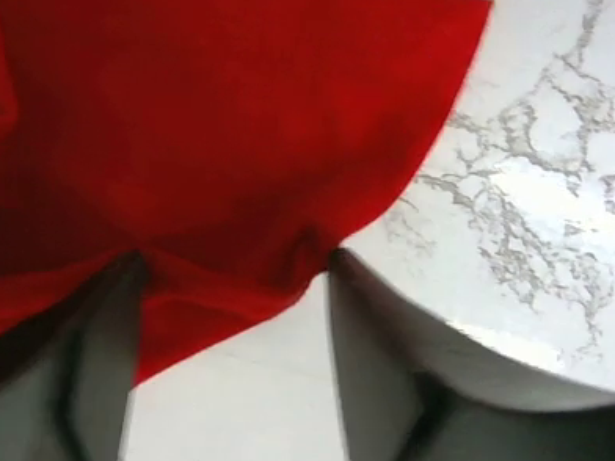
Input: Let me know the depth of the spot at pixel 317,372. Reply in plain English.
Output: From where the picture was taken, the spot at pixel 317,372 is about 0.194 meters away.
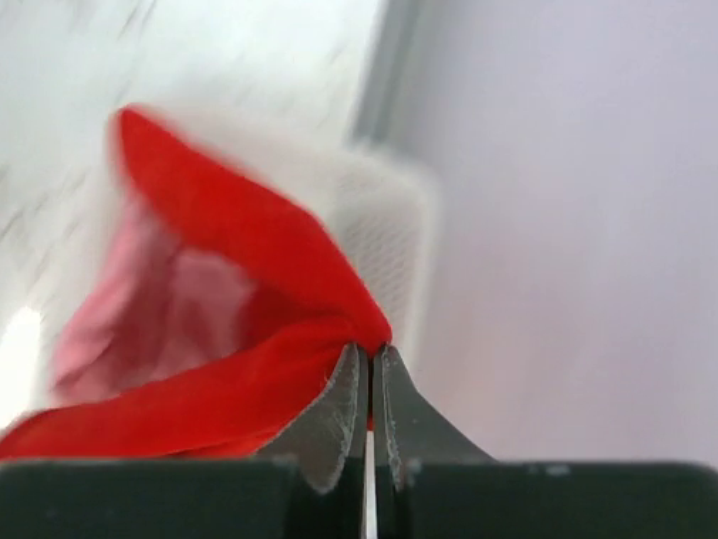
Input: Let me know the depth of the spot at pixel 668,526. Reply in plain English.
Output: From where the picture was taken, the spot at pixel 668,526 is about 0.031 meters away.
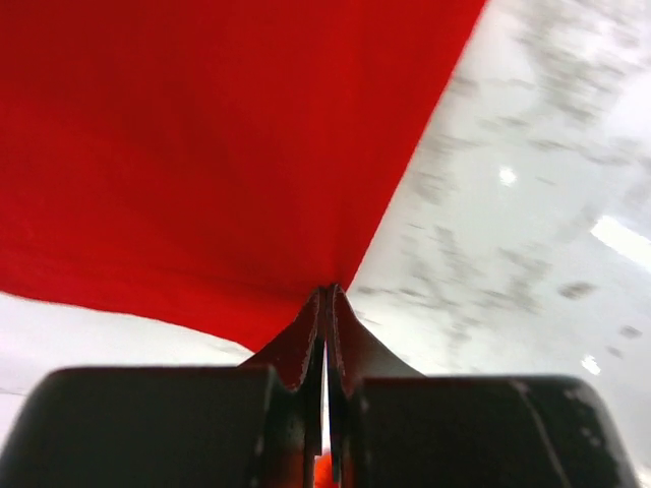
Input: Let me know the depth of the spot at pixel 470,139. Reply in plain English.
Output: From where the picture was taken, the spot at pixel 470,139 is about 0.116 meters away.
